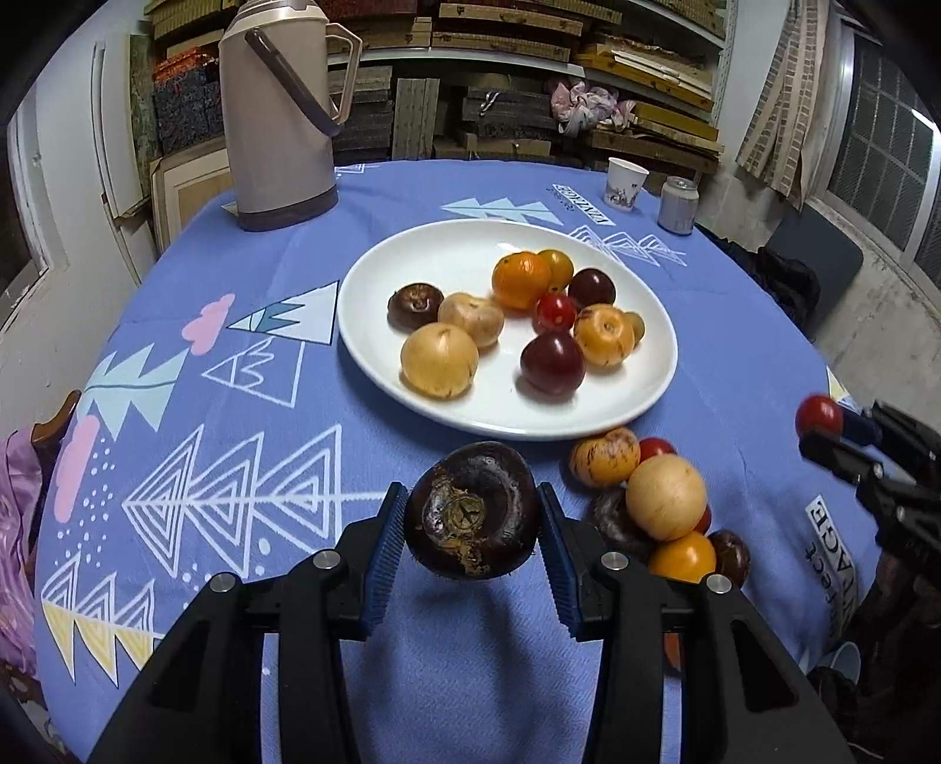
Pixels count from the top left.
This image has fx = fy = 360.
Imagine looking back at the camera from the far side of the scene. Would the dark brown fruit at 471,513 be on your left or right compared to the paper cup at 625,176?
right
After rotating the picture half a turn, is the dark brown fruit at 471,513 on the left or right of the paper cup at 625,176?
right
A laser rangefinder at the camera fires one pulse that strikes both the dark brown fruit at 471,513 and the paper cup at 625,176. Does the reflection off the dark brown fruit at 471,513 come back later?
no
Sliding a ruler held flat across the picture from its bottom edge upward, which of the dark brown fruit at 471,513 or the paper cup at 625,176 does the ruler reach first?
the dark brown fruit
